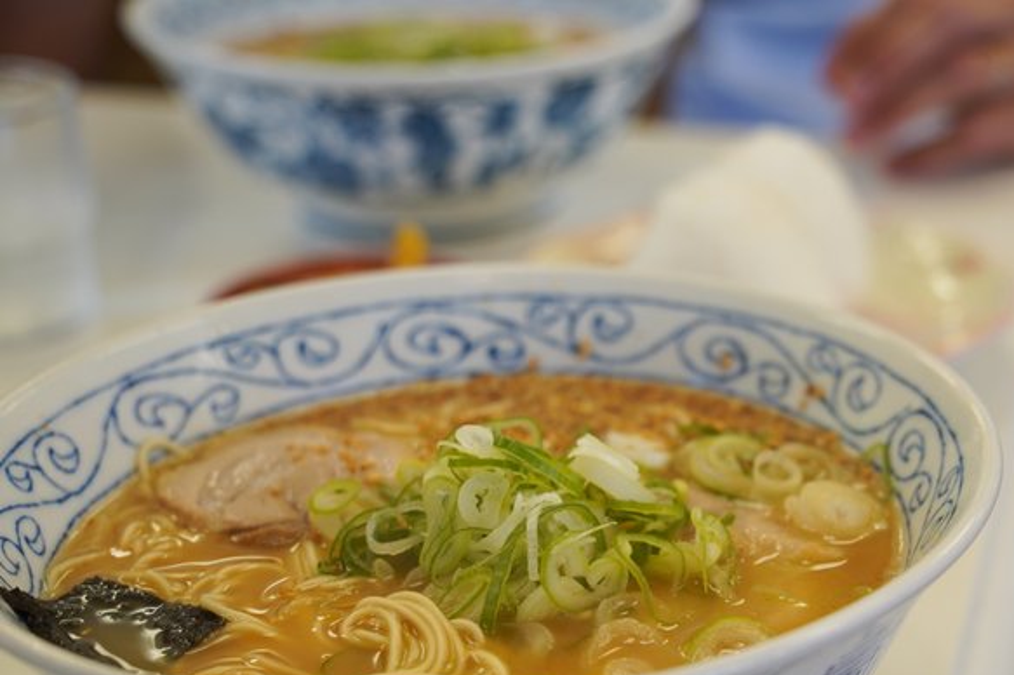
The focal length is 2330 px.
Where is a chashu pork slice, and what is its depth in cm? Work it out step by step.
Position in the image: (273, 479)
Edges: (164, 503), (411, 446)
Apparent size = √((411 - 164)² + (503 - 446)²) = 253 px
Actual size ≈ 5.6 cm
Depth = focal length · actual size / apparent size = 2330 · 5.6 / 253 = 51.6 cm
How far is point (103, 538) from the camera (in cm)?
49.7
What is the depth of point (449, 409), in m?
0.555
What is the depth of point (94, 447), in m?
0.502
